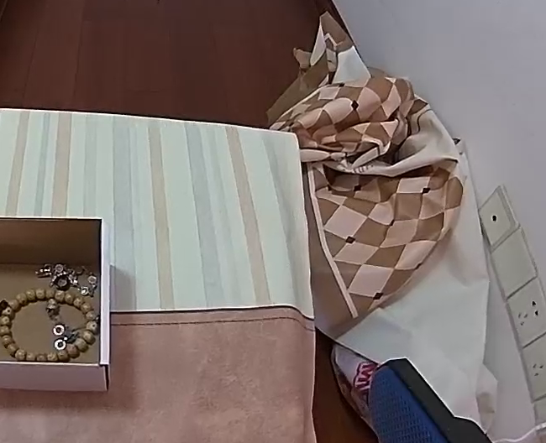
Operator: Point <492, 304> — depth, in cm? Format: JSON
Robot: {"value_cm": 84.9}
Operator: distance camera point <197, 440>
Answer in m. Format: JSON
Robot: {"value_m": 0.378}
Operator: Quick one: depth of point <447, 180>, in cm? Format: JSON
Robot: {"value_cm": 84.0}
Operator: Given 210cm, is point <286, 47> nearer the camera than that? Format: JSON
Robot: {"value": true}
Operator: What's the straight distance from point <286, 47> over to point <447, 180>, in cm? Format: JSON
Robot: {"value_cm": 78.2}
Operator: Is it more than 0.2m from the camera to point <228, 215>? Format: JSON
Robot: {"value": true}
